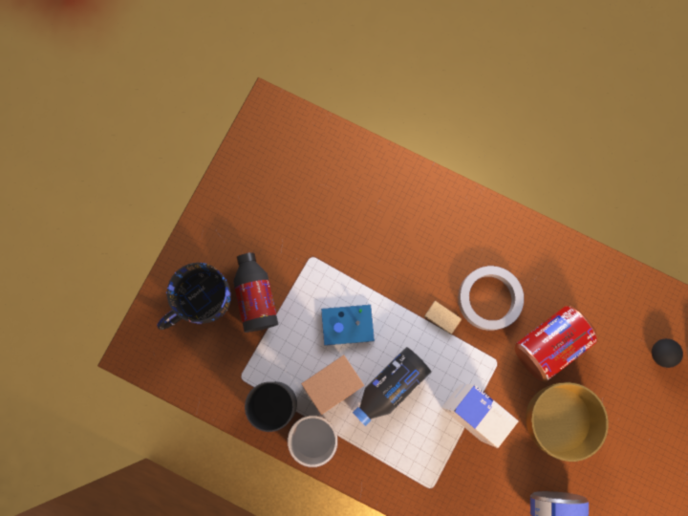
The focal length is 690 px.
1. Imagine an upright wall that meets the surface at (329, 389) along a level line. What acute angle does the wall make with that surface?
90 degrees
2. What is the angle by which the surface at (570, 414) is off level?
0 degrees
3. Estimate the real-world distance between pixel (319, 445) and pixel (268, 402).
0.105m
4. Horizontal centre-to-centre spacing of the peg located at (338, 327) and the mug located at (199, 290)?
0.221m
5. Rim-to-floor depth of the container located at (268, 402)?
0.103m
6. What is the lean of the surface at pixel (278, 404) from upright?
90 degrees
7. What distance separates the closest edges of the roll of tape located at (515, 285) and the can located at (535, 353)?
0.030m
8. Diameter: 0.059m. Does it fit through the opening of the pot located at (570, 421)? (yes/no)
yes
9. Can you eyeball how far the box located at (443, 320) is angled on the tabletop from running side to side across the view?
35 degrees
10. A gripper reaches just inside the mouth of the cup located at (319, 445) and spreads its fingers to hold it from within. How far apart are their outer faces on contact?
0.068m
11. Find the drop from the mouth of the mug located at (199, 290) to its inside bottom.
0.085m
